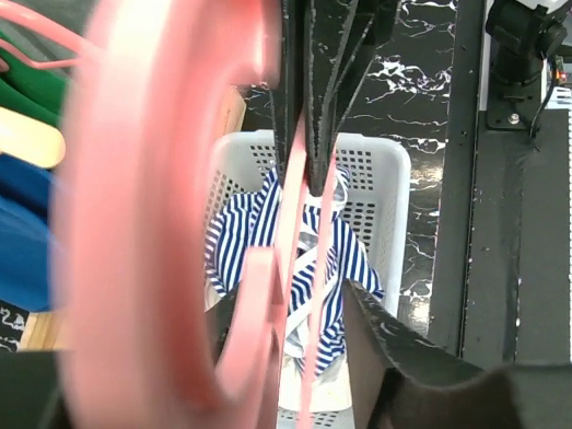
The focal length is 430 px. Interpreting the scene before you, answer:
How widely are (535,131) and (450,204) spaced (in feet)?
0.500

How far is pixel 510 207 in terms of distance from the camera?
1.786 ft

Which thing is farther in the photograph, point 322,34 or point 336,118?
point 336,118

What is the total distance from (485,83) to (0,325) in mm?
843

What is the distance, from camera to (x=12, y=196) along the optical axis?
0.339 metres

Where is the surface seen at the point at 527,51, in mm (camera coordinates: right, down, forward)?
(298, -201, 513)

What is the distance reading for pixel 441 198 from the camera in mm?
579

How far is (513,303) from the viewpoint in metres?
0.502

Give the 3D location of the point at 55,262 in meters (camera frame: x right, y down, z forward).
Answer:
(-0.279, 0.058, 0.528)

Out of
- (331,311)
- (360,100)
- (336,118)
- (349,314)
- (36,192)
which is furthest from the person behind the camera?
(360,100)

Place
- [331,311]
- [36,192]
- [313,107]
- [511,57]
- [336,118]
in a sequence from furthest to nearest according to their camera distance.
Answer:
[511,57]
[331,311]
[36,192]
[336,118]
[313,107]

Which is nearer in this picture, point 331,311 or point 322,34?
point 322,34

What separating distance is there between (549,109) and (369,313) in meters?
0.608

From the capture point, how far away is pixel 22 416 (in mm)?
32

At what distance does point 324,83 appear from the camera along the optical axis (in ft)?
0.522

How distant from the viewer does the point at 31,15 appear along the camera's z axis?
10.37 inches

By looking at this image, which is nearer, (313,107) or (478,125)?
(313,107)

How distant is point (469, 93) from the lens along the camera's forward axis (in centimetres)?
62.4

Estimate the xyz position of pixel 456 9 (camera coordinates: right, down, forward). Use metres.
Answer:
(0.275, -0.330, 0.681)

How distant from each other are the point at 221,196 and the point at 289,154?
41.6 cm

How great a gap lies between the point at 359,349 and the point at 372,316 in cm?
1.5

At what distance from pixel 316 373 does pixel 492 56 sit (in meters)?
0.507

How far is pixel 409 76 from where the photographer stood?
2.164 feet
